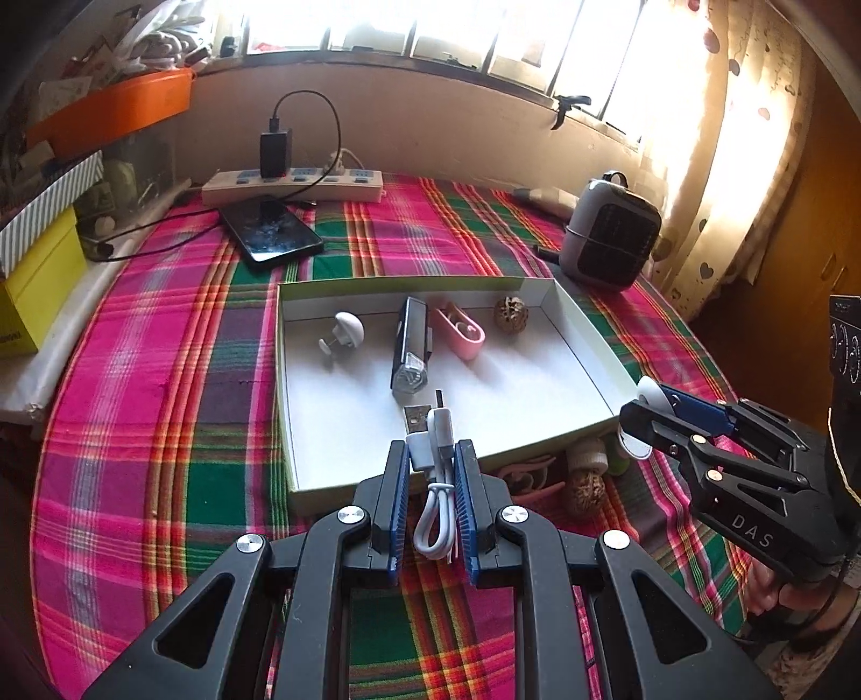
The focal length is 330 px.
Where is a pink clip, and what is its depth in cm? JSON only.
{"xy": [464, 336], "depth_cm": 24.5}
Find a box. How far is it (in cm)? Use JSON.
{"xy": [551, 385], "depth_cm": 24.6}
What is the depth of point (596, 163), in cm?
55.9
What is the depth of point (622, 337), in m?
0.321
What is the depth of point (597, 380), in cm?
25.3
